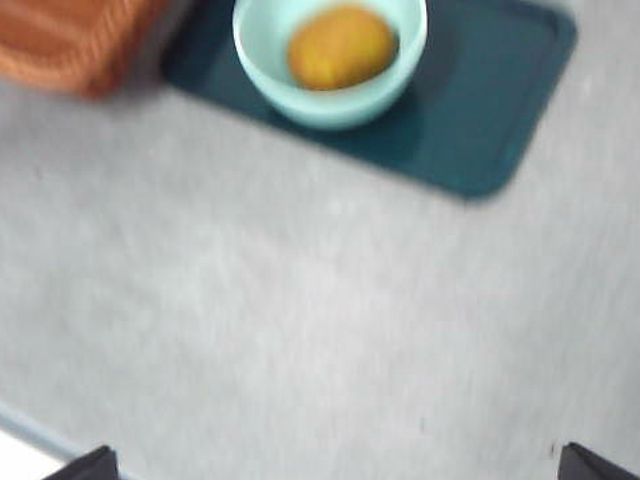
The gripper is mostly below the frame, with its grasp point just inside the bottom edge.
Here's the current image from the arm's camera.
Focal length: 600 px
From the tips of the fingers, how far is it to the woven wicker basket located at (58, 46)? Roughly is fine. Write numbers in words. forty-five centimetres
From the tips of the fingers, how far is it to the bowl located at (266, 26)? Roughly is fine. Write numbers in words. thirty-six centimetres
From the tips of the fingers, how far is it to the dark tray located at (456, 134)? Roughly is fine. Write numbers in words. thirty-three centimetres
